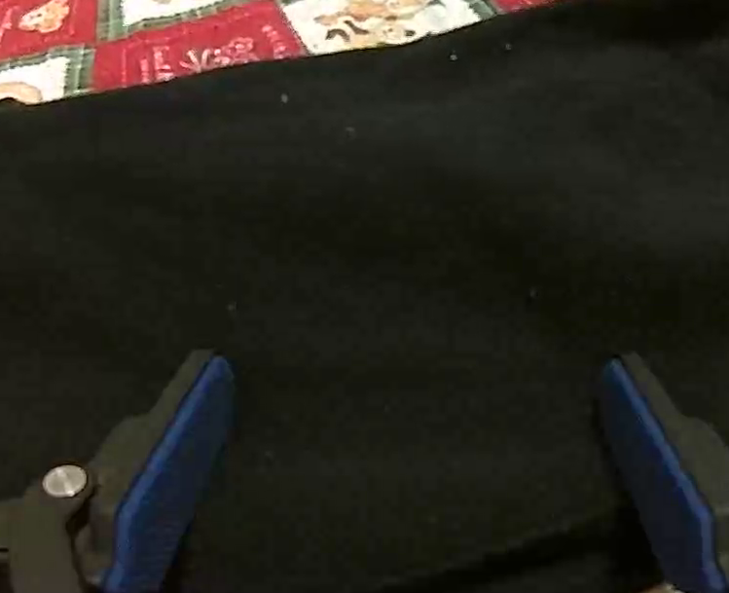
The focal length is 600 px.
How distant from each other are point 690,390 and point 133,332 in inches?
4.77

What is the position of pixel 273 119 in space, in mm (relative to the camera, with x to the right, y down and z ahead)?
(-25, -48, 156)

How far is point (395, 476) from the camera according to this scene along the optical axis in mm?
108

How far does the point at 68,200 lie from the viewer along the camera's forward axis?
0.14 m

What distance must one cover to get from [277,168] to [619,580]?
120 millimetres

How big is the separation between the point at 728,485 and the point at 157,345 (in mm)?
110

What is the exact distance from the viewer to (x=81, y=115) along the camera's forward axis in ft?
0.52

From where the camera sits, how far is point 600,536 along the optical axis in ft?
0.33

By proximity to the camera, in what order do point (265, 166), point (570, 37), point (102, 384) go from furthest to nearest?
point (570, 37) > point (265, 166) > point (102, 384)

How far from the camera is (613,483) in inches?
4.06

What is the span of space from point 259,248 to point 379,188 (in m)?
0.03

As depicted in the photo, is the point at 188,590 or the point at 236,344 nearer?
the point at 188,590

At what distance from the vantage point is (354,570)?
9.8cm

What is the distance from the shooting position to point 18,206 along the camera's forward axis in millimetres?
140

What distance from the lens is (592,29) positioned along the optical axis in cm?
16.6

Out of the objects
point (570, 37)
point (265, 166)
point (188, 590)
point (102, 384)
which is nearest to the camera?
point (188, 590)

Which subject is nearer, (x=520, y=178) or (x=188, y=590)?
(x=188, y=590)

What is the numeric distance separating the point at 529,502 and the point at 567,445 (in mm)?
14

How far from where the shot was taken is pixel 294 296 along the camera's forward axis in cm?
13.0

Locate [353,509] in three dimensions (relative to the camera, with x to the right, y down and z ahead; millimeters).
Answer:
(-2, 39, 104)

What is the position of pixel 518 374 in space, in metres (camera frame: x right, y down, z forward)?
(0.031, 0.016, 0.119)

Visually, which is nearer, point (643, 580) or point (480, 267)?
point (643, 580)

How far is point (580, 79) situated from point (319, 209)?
0.286ft
